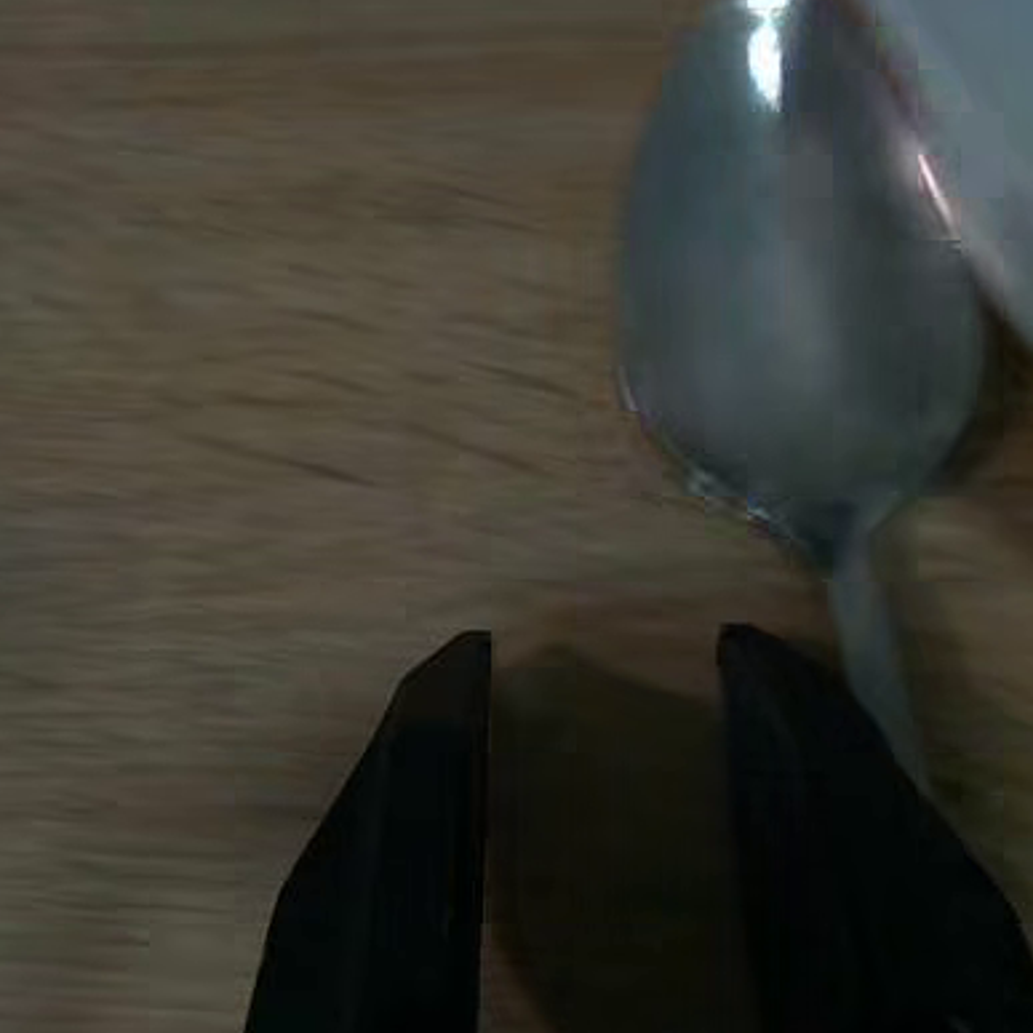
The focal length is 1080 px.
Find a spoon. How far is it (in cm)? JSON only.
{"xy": [802, 332], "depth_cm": 11.6}
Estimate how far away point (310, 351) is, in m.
0.135
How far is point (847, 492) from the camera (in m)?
0.111
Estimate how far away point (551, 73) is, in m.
0.157
